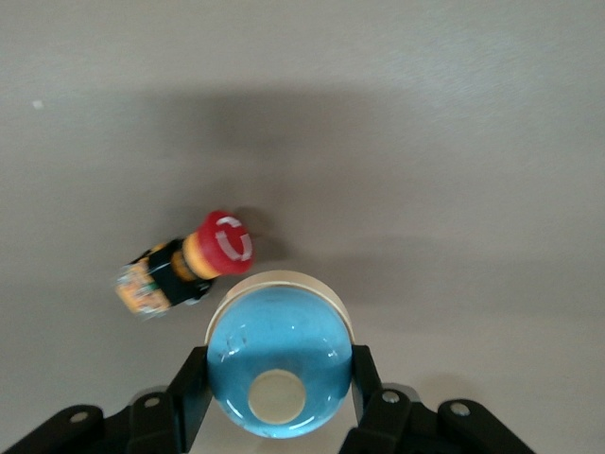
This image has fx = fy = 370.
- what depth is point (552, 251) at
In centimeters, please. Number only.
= 20.4
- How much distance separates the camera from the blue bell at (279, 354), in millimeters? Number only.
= 127
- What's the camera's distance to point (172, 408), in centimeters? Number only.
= 11.0
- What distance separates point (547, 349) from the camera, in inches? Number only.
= 8.8
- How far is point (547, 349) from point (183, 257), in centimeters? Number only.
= 22.6
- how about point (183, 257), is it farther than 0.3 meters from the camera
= no
